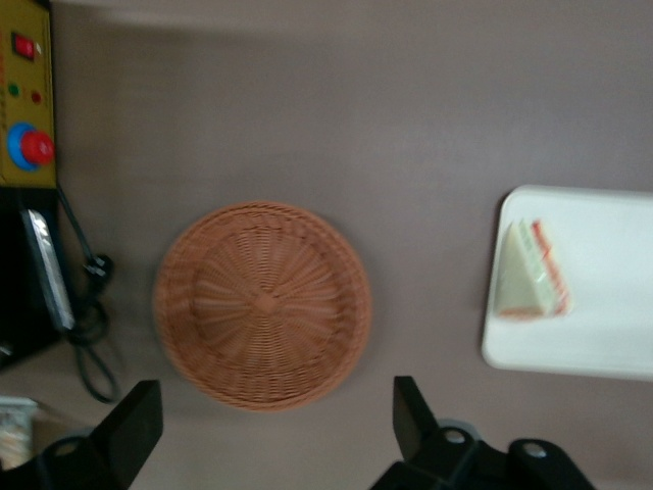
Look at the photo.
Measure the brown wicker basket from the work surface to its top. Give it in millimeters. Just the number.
57
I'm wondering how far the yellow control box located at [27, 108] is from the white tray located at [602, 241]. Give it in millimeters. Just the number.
806
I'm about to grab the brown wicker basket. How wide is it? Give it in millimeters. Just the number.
291
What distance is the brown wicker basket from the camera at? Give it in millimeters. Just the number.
578
